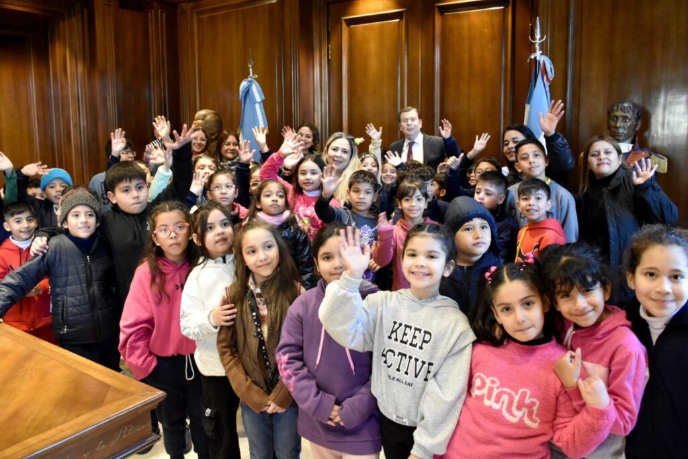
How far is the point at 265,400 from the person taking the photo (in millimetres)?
1848

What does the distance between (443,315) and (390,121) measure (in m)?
3.72

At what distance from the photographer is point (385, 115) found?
5125 millimetres

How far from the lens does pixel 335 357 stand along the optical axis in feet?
5.64

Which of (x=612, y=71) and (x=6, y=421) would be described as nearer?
(x=6, y=421)

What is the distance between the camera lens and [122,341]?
6.93ft

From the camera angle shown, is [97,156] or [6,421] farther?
[97,156]

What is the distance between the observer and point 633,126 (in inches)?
147

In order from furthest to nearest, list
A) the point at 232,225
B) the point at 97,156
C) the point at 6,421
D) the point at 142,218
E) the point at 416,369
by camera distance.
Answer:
the point at 97,156
the point at 142,218
the point at 232,225
the point at 416,369
the point at 6,421

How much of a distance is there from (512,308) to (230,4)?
5.00 meters

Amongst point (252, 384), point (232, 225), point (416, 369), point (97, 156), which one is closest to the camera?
point (416, 369)

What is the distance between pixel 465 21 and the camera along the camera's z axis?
4691 mm

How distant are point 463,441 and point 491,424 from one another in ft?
0.30

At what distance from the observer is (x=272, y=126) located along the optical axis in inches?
214

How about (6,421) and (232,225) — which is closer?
(6,421)

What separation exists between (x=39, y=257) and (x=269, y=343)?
1.19 meters

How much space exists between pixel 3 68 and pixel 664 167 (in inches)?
238

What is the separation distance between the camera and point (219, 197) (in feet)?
9.27

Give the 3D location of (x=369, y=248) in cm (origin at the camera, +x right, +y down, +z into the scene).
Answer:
(7, 5, 160)

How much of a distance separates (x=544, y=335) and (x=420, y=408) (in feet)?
1.30

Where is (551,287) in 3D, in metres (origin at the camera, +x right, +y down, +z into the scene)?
(0.55, 0.15, 1.48)

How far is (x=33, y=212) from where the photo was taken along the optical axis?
2.99 metres

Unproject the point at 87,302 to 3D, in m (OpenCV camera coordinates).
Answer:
(-1.13, 0.32, 2.47)
